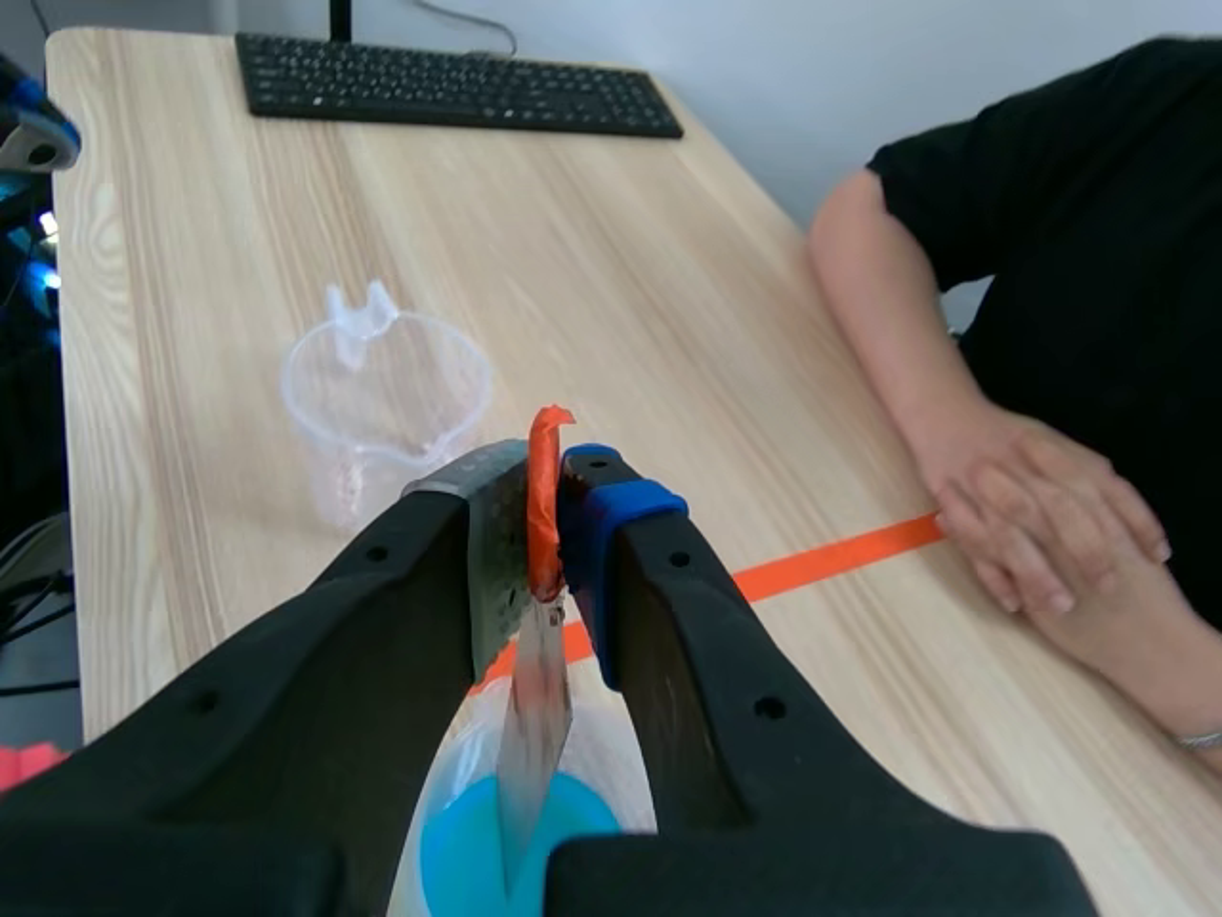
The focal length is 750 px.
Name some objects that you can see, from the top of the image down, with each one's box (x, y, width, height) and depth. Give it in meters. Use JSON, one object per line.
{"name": "black keyboard", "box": [237, 34, 447, 104], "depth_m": 0.636}
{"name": "clear plastic cup", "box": [281, 281, 210, 250], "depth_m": 0.419}
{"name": "orange tape strip", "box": [472, 514, 471, 179], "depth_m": 0.440}
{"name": "clear cup with blue liquid", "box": [388, 678, 267, 239], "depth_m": 0.279}

